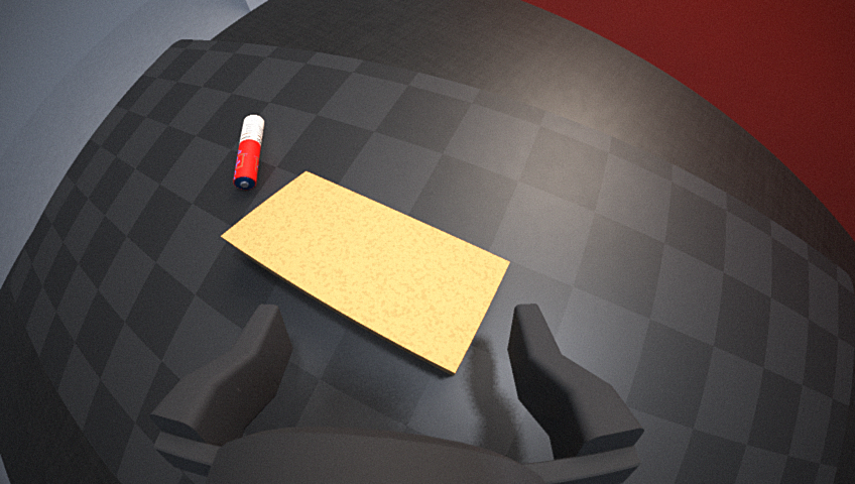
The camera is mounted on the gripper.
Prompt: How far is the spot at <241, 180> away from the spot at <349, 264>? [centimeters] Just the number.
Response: 9.2

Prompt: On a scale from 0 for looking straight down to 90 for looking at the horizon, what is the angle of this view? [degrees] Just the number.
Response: 24

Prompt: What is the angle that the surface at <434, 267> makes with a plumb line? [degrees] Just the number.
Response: 66

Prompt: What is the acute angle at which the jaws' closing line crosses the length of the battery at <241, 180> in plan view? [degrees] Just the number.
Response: 82

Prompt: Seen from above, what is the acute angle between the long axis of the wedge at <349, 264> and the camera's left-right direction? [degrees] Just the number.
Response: 28

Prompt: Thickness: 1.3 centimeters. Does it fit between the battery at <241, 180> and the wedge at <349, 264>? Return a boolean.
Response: True

